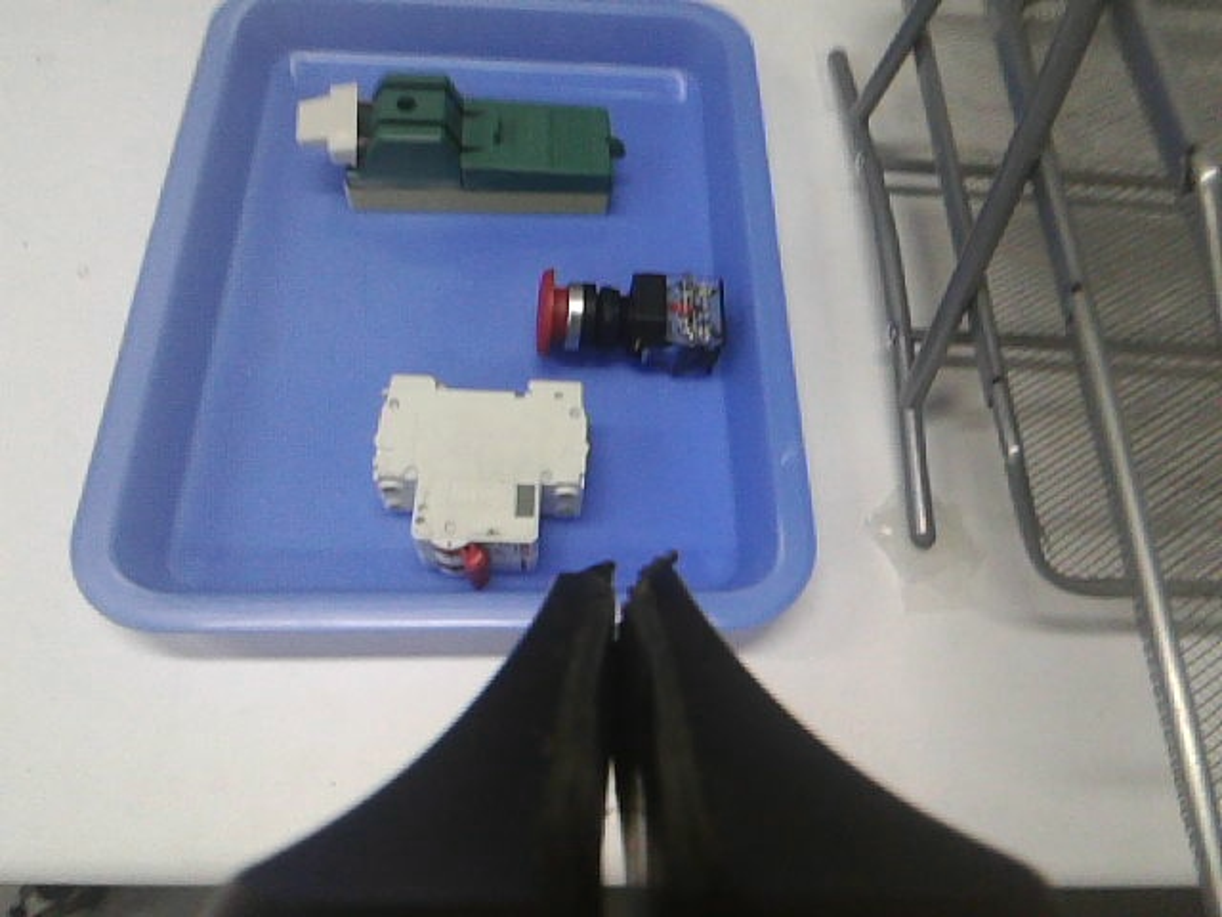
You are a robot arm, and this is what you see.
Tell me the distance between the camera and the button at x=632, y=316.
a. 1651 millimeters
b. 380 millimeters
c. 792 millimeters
b.
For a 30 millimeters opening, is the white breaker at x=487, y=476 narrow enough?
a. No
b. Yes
a.
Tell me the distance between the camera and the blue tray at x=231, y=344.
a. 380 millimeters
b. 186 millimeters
a.
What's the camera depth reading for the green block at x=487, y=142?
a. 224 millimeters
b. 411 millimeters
b.
